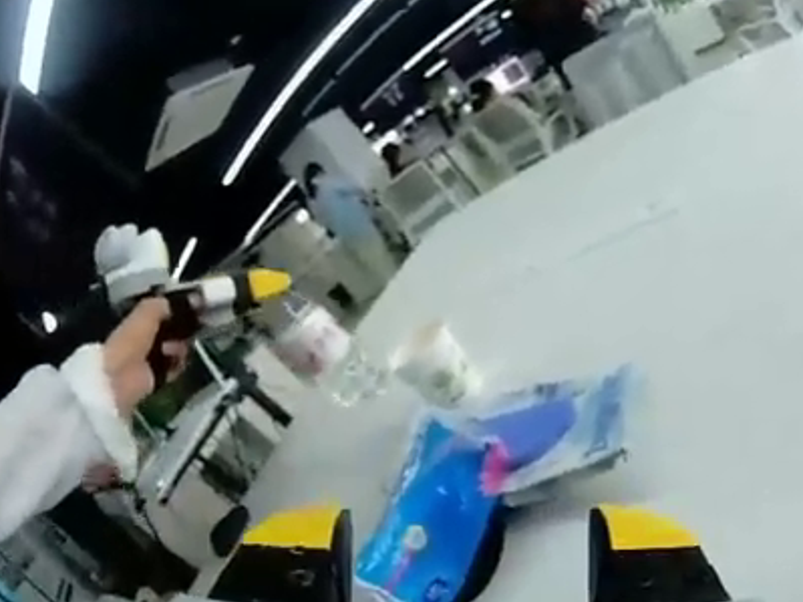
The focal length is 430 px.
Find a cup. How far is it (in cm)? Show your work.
Pixel: (429, 361)
Edge pixels: (412, 385), (461, 350)
Size in the image = √((461 − 412)² + (385 − 350)²) = 60 px
Physical size ≈ 6.0 cm
Distance from the camera = focal length × physical size ÷ size in the image = 430 × 6.0 ÷ 60 = 43.0 cm
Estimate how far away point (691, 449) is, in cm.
22.7
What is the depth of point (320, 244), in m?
4.911
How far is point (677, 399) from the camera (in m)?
0.265
